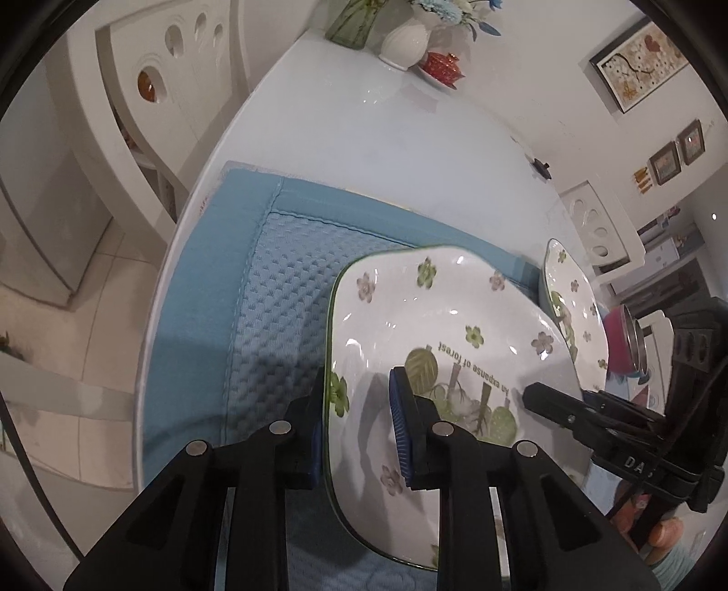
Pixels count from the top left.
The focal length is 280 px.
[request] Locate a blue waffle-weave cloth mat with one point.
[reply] (282, 309)
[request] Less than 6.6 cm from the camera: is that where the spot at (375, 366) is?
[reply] No.
